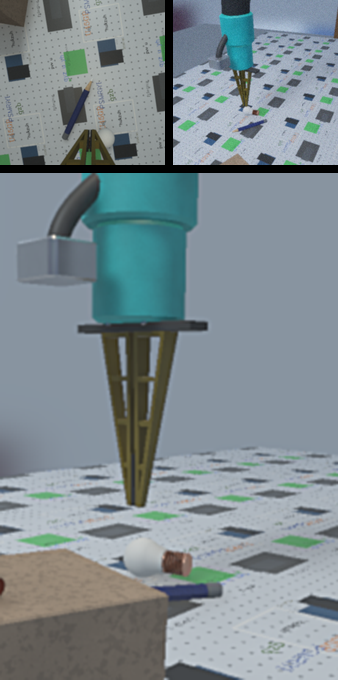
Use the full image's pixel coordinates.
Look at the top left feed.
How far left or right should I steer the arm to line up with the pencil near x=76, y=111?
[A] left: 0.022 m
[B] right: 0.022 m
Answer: [A]
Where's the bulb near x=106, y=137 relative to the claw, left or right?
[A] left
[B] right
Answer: [B]
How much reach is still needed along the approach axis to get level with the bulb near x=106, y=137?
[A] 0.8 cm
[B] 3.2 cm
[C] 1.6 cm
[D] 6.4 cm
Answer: [B]
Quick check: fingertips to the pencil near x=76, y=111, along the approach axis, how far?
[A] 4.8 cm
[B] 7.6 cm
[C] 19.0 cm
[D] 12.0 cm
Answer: [A]
